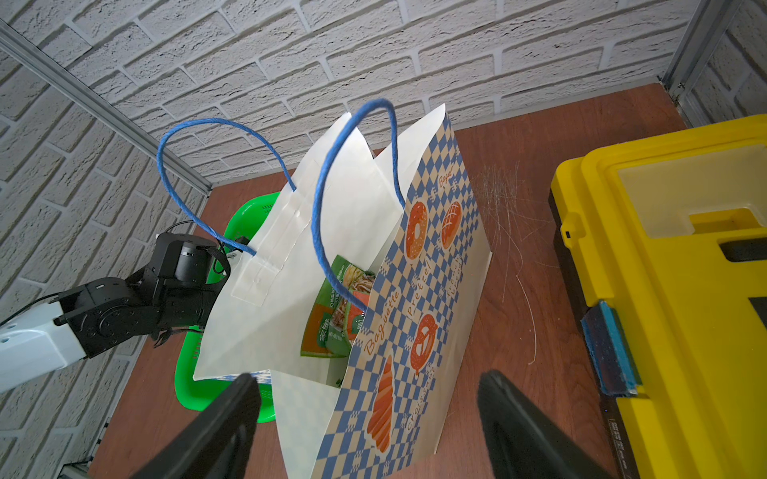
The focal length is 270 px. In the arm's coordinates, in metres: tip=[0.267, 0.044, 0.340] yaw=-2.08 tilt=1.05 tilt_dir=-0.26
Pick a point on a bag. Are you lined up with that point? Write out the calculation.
Bag: at (366, 426)
Going straight down, the gripper lands at: (472, 403)
Offset right in the image ≈ -0.052 m
Offset up in the image ≈ -0.015 m
Image right, in the arm's axes = (cos(yaw), sin(yaw)) = (cos(-2.08), sin(-2.08)) = (-0.487, -0.873)
Image up, in the arm's axes = (-sin(yaw), cos(yaw)) = (0.873, -0.487)
Move = offset right × image right + offset up × image up = -0.052 × (-0.487, -0.873) + (-0.015) × (0.873, -0.487) = (0.012, 0.053) m
Goal = tip + move = (0.267, 0.044) + (0.012, 0.053) = (0.279, 0.097) m
Length of the move = √(0.012² + 0.053²) = 0.054 m
Lined up (within 0.02 m)? 0.054 ≥ 0.02, so no
